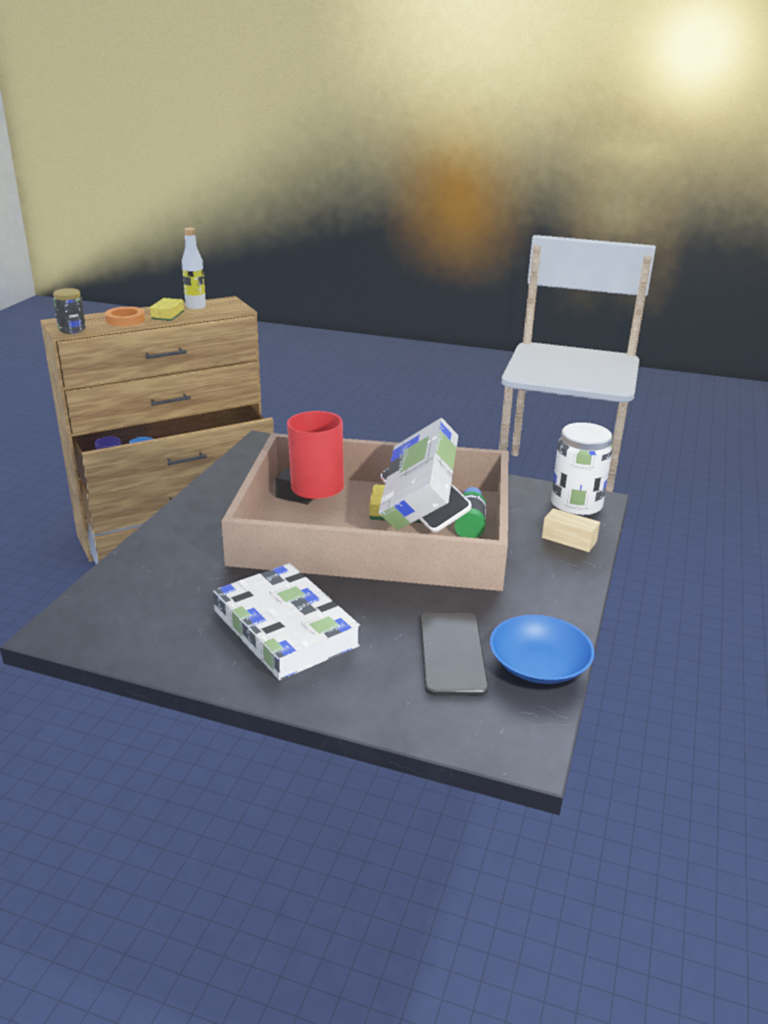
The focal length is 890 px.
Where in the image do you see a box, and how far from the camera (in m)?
(419,475), 1.275 m

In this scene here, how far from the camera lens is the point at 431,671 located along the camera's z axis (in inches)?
42.66

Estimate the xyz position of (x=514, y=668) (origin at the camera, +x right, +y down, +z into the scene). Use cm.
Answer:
(16.1, 19.3, 109.6)

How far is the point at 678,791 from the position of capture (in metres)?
2.035

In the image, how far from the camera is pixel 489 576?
4.076 feet

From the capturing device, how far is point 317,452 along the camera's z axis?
1347 millimetres

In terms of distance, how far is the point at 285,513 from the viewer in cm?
142.0

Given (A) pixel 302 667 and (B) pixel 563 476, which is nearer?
(A) pixel 302 667

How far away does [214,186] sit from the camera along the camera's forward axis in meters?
4.651

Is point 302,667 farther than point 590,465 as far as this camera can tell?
No

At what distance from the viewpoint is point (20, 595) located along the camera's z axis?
2638 mm

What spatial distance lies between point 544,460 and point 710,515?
2.192 ft

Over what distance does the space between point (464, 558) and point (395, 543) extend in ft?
0.321

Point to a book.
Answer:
(286, 620)

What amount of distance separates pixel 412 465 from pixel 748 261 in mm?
3398

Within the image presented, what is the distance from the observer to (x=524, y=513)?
56.87 inches

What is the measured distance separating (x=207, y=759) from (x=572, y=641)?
123.1 centimetres

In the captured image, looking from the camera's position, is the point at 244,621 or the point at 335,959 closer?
the point at 244,621

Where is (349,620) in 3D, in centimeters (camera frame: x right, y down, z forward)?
(-4.4, 13.7, 112.8)
